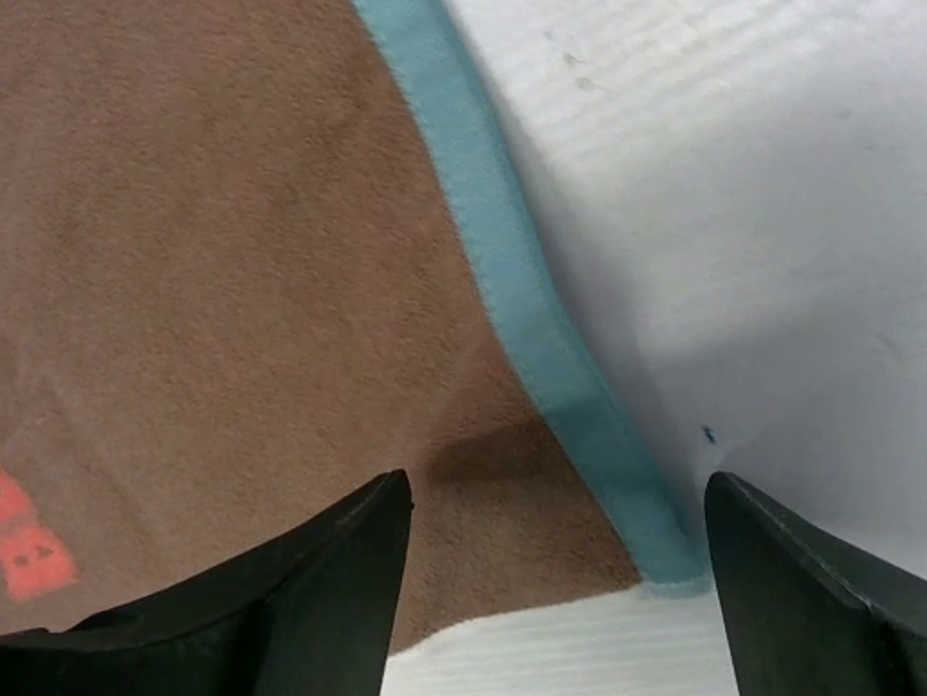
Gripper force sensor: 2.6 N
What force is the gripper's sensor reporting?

The gripper's force sensor reports 2.6 N.

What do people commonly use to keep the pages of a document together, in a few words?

A stapler or paper clip

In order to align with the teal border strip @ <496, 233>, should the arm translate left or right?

The teal border strip @ <496, 233>? left.

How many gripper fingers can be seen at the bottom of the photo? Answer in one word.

Two

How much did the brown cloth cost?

The photo can't tell me what the brown cloth cost.

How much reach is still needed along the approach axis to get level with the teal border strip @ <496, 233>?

Close to 3.6 centimetres.

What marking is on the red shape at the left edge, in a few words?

Small dark spots

